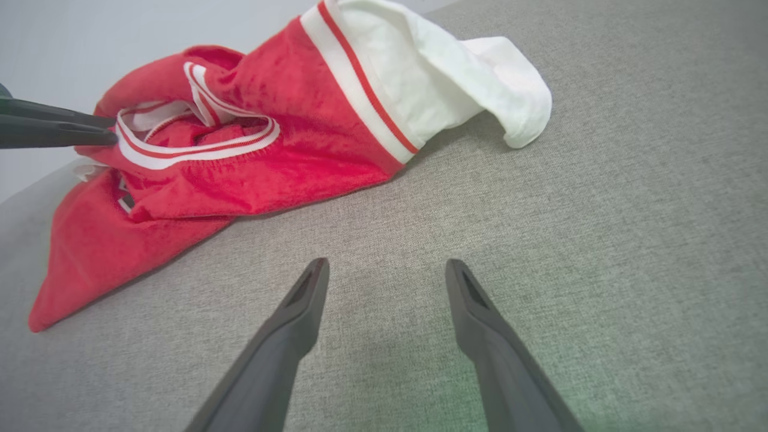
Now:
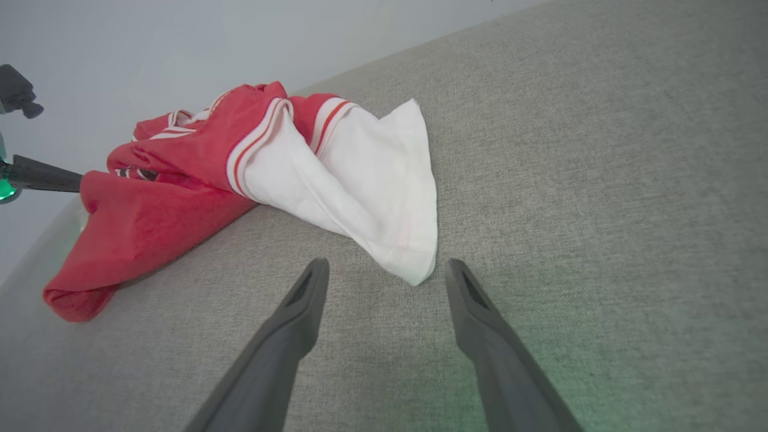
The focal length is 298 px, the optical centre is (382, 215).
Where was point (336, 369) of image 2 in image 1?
[235, 301]
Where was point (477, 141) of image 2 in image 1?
hidden
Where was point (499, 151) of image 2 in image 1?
hidden
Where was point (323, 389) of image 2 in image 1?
[225, 317]
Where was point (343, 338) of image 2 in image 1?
[240, 280]
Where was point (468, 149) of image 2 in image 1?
hidden
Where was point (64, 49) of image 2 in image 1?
out of view
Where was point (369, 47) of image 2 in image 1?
hidden
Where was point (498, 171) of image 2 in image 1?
hidden
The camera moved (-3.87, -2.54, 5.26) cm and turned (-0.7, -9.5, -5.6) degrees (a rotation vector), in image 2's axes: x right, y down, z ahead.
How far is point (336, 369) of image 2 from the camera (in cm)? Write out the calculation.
Same point in image 1: (235, 301)
Lens distortion: small
With the camera's turn undone = (235, 301) rotated by (0.7, 9.5, 5.6) degrees = (286, 280)
Disparity in y = 280 - 369 = -89 px
Pixels from centre = 280 - 215 = 65 px
Depth = (focal length · move down - pixels from centre · move ahead) / disparity = (298 · (-2.54) - 65 · 5.26) / (-89) = (-756.92 - 341.9) / (-89) = -1098.82 / (-89) = 12.3 cm
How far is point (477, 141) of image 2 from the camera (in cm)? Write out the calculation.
Same point in image 1: hidden, so can't triangulate
Depth ≈ 16.5 cm
